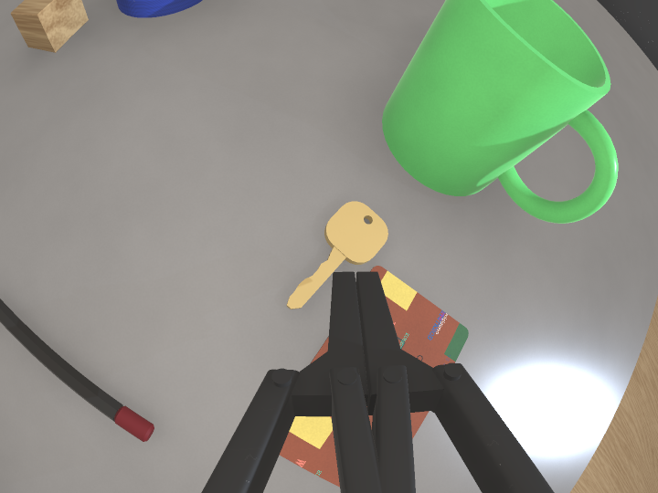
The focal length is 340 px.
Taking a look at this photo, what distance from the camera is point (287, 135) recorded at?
15.1 centimetres

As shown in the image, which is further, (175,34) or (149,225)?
(175,34)

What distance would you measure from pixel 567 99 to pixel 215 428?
0.552 feet

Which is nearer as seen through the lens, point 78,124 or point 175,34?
point 78,124

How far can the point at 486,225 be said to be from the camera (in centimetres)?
16.1

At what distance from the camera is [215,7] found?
0.553 ft

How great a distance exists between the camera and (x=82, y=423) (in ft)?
0.320

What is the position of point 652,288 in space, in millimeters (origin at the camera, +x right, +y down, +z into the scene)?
(262, 34, 187)

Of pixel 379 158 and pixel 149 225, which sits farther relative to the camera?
pixel 379 158

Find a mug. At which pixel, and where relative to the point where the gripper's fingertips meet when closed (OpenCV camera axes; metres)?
(500, 102), offset (0.049, -0.061, -0.018)

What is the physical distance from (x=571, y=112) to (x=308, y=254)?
0.114 metres

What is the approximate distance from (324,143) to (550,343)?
155 mm

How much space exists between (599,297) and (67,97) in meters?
0.333

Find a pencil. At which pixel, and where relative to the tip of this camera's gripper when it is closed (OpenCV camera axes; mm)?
(75, 378), offset (-103, 36, -20)

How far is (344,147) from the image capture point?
155 millimetres

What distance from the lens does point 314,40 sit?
0.174 m

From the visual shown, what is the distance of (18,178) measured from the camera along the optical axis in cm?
11.6

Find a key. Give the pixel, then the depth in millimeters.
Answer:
[344,246], 137 millimeters

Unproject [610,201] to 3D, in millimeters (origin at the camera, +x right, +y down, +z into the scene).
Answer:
(213, -34, 197)

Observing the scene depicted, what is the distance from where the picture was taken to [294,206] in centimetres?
14.2

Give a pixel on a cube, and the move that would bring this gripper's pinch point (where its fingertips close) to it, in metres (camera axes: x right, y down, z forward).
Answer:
[48, 22], offset (-0.170, -0.142, 0.002)
